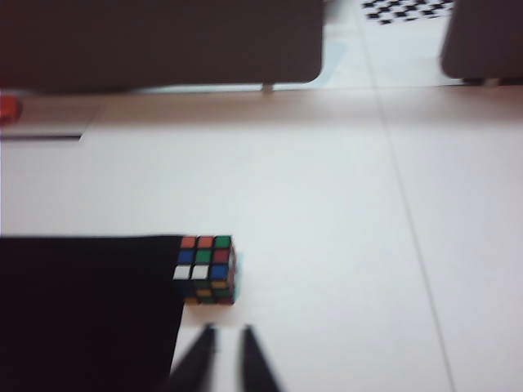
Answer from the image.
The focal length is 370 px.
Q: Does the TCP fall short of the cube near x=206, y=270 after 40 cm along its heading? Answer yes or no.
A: No.
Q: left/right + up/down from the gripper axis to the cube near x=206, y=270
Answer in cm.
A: 5.9 cm left, then 19.0 cm down.
